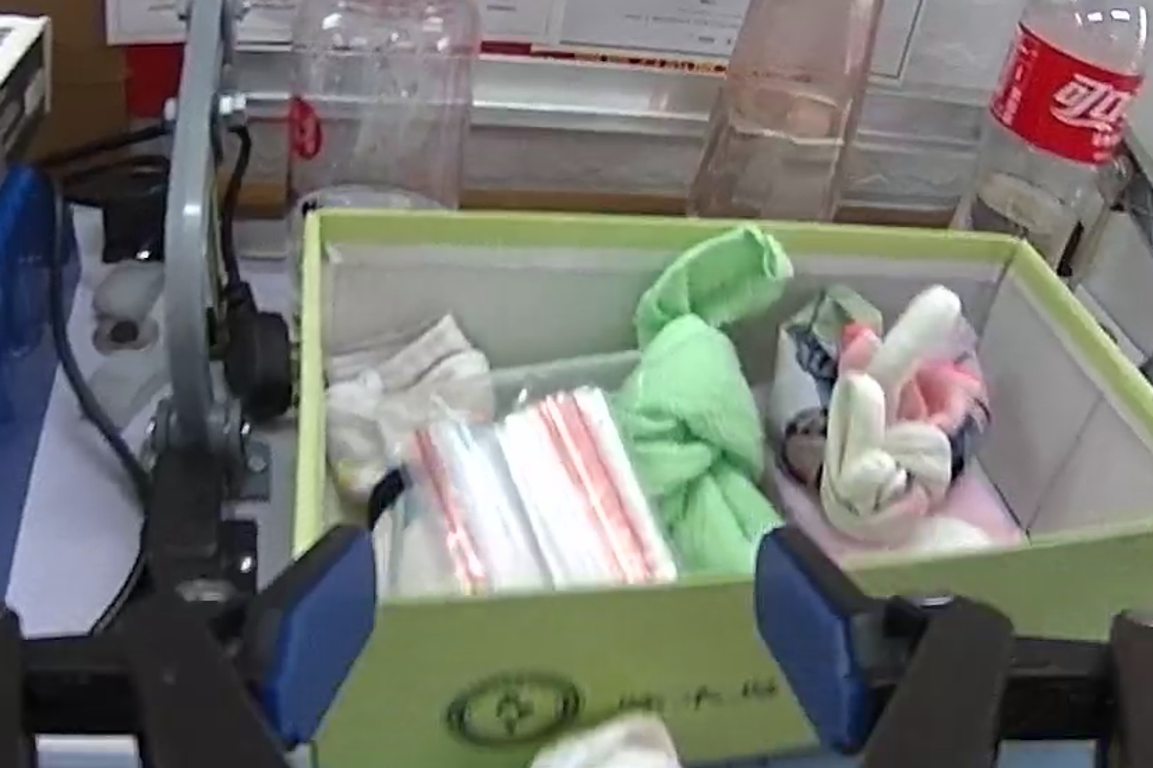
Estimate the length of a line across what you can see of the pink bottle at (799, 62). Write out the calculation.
Actual span ≈ 5.3 cm
Edge pixels: (735, 43), (866, 82)
Apparent span = √((866 - 735)² + (82 - 43)²) = 137 px
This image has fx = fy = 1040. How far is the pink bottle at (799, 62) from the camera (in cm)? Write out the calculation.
Depth = focal length · actual span / apparent span = 1040 · 5.3 / 137 = 40.2 cm
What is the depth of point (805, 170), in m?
0.401
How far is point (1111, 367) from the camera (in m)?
0.333
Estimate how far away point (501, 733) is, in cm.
24.8
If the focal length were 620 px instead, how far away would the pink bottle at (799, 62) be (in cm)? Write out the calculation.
Depth = focal length · actual span / apparent span = 620 · 5.3 / 137 = 24.0 cm
